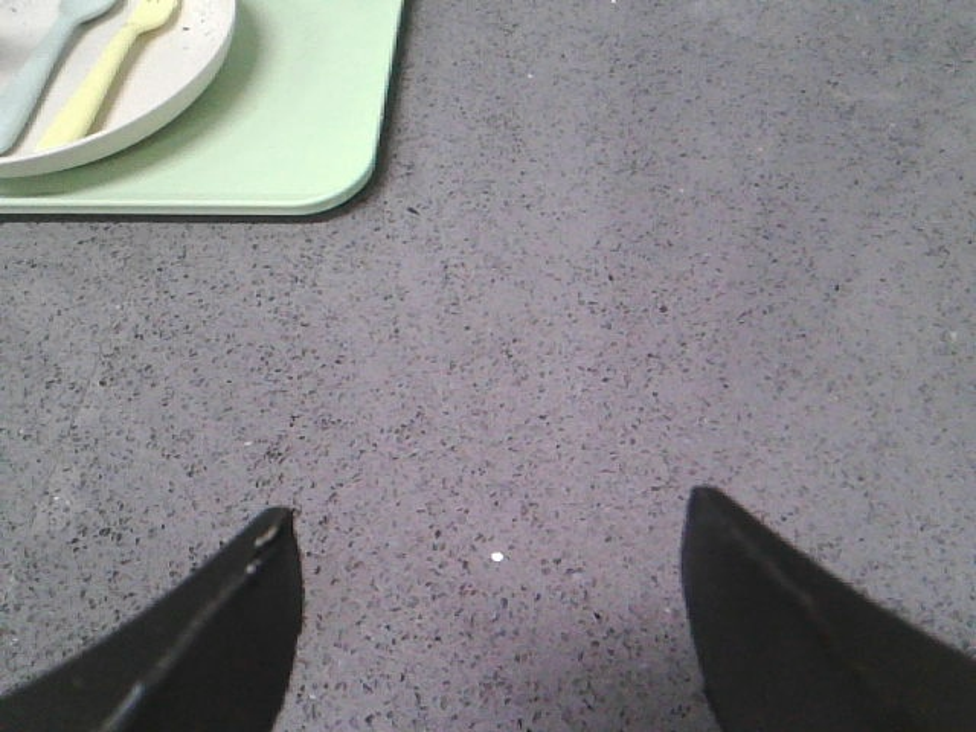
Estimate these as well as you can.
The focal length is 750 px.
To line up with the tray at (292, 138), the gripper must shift left.
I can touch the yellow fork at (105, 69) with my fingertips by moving two hundred eleven millimetres left, sixty-eight millimetres up and three hundred thirty-nine millimetres forward.
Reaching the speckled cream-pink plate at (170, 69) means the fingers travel one hundred seventy-nine millimetres left, sixty-eight millimetres up and three hundred forty-seven millimetres forward.
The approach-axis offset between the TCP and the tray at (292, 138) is two hundred ninety-seven millimetres.
